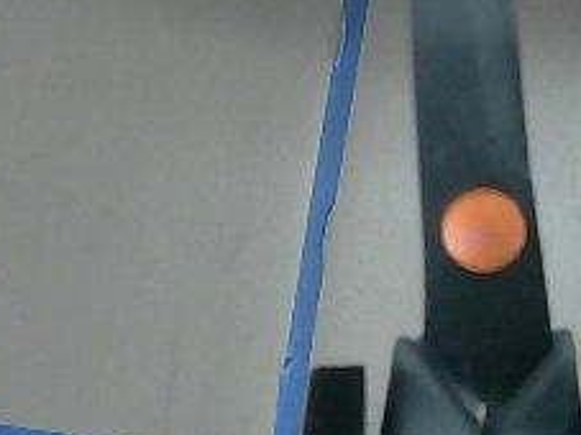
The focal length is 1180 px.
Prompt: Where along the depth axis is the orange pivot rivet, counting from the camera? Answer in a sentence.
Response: The orange pivot rivet appears at a camera distance of 14.7 cm.

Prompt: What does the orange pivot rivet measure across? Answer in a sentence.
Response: The width of the orange pivot rivet is 1.0 cm.

